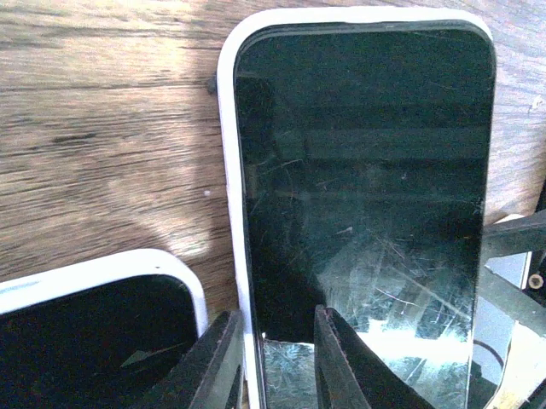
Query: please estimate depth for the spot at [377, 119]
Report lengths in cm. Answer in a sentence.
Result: The depth is 8.8 cm.
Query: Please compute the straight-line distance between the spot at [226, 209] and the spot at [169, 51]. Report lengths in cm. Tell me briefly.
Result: Roughly 4.2 cm in a straight line.
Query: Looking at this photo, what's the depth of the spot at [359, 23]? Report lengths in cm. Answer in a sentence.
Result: I'd say 8.0 cm.
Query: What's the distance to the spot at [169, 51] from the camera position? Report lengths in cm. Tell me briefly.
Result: 7.6 cm, roughly.
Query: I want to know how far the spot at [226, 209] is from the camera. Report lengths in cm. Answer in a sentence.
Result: The depth is 9.4 cm.
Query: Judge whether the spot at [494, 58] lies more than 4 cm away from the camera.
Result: yep
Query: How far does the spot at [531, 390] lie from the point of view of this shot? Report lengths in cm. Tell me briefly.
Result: Roughly 35.7 cm.
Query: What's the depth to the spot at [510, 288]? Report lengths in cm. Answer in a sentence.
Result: The depth is 12.8 cm.
